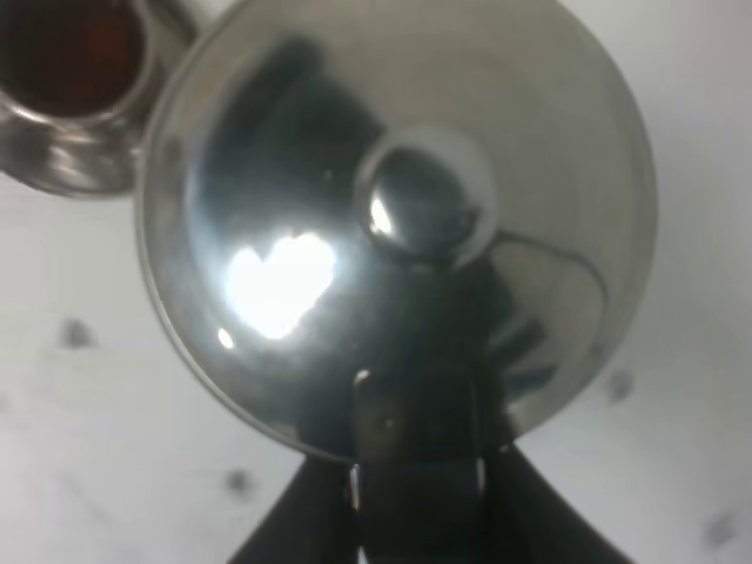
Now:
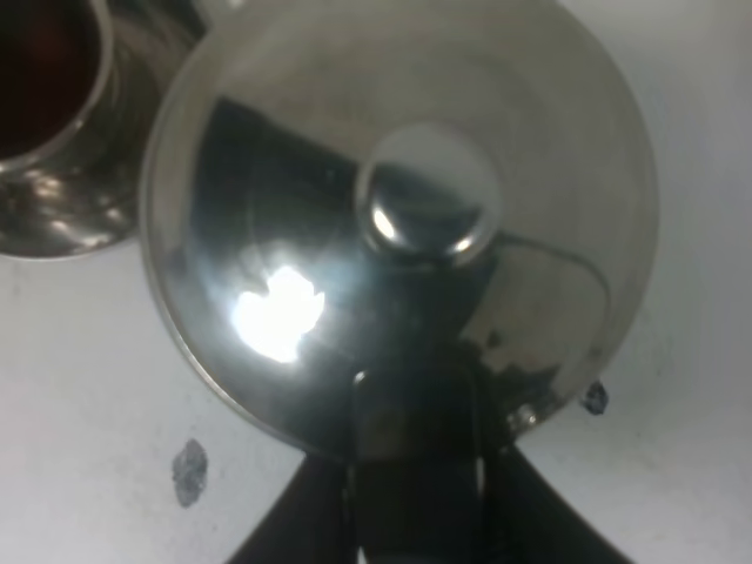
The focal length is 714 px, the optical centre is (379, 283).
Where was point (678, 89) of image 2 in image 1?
[726, 213]
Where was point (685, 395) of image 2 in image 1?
[673, 402]
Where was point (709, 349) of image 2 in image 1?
[695, 378]
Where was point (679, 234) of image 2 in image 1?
[700, 302]
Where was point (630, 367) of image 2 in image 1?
[646, 374]
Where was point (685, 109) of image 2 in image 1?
[726, 226]
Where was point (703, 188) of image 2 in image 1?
[722, 279]
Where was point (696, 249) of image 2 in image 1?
[706, 315]
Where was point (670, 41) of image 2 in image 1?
[730, 181]
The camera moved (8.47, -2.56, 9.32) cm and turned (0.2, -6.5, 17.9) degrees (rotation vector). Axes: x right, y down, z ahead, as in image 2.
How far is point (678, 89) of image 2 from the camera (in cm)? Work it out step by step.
In image 1: (726, 213)
Lens distortion: small
Without the rotation = (726, 213) rotated by (-0.2, 6.5, -17.9) degrees = (789, 88)
Disparity in x = 789 - 678 = 111 px
Pixels from centre = 789 - 379 = 410 px
Depth = (focal length * move right - pixels from centre * move ahead) / disparity = (714 * 8.47 - 410 * 9.32) / 111 = (6047.58 - 3821.2) / 111 = 2226.38 / 111 = 20.1 cm
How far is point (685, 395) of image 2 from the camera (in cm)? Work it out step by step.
In image 1: (673, 402)
Lens distortion: small
Without the rotation = (673, 402) rotated by (-0.2, 6.5, -17.9) degrees = (796, 297)
Disparity in x = 796 - 685 = 111 px
Pixels from centre = 796 - 379 = 417 px
Depth = (focal length * move right - pixels from centre * move ahead) / disparity = (714 * 8.47 - 417 * 9.32) / 111 = (6047.58 - 3886.44) / 111 = 2161.14 / 111 = 19.5 cm
